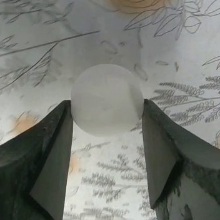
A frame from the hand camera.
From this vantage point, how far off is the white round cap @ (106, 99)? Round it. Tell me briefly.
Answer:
The white round cap @ (106, 99) appears at a camera distance of 14 centimeters.
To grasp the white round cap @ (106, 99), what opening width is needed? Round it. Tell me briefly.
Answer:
Width-wise, the white round cap @ (106, 99) comes in at 4 centimeters.
